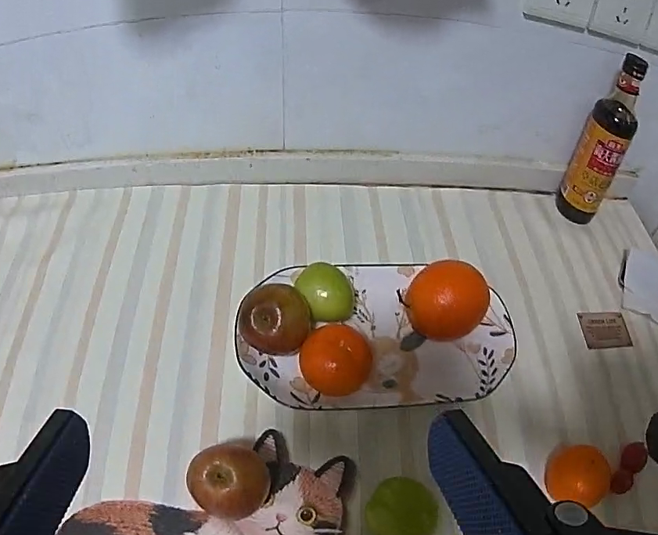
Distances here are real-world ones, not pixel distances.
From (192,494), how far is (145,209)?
365 mm

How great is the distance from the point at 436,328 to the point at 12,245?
20.12 inches

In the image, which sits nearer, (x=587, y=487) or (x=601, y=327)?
(x=587, y=487)

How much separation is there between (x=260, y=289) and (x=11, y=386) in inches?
10.93

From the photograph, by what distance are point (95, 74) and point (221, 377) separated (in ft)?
1.193

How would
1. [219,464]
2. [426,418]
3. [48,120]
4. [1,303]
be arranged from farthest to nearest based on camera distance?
[48,120] > [1,303] > [426,418] > [219,464]

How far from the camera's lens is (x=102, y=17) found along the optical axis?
0.412 m

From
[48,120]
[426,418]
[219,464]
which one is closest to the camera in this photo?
[219,464]

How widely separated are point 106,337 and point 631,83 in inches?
25.78

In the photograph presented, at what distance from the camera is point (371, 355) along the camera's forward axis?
41.3 cm

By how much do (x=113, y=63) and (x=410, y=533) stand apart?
1.761ft

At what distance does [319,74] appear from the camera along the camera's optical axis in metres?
0.503

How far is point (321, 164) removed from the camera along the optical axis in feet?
1.935

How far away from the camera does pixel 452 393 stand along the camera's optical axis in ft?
1.386

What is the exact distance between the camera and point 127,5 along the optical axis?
0.407m

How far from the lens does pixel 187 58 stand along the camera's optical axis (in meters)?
0.469

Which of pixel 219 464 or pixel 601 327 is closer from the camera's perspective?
pixel 219 464

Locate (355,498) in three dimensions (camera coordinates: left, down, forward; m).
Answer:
(-0.027, 0.193, 0.372)

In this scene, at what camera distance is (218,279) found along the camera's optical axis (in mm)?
504

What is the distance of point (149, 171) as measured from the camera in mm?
572

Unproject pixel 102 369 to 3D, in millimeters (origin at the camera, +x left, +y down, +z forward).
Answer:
(218, 100, 424)

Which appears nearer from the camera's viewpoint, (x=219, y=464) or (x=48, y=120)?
(x=219, y=464)

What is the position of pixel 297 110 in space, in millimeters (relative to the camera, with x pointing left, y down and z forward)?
(33, -183, 538)
